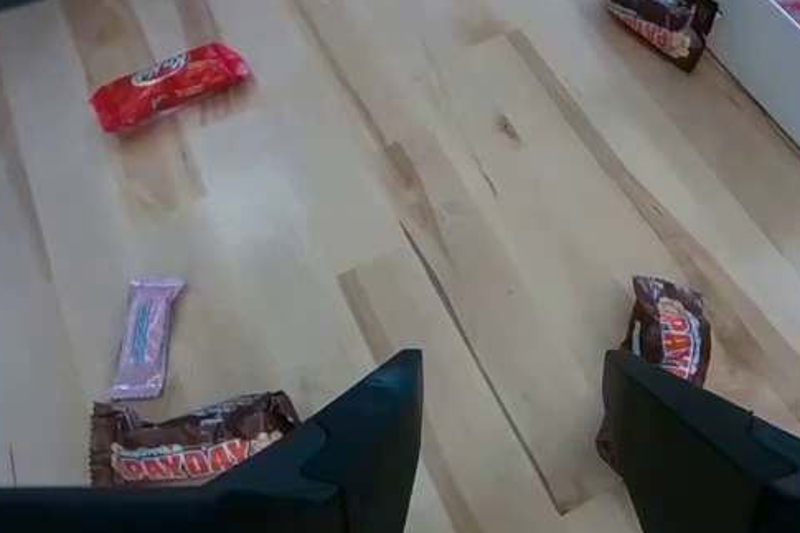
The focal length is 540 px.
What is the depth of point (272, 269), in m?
0.28
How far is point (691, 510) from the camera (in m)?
0.08
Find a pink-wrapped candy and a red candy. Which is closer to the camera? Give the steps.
Pink-wrapped candy: pixel (139, 380), depth ~ 25.3 cm
Red candy: pixel (208, 68), depth ~ 31.4 cm
Depths: 25.3 < 31.4
Answer: pink-wrapped candy
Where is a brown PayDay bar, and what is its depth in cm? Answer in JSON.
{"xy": [178, 449], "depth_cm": 22.1}
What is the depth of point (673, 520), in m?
0.08
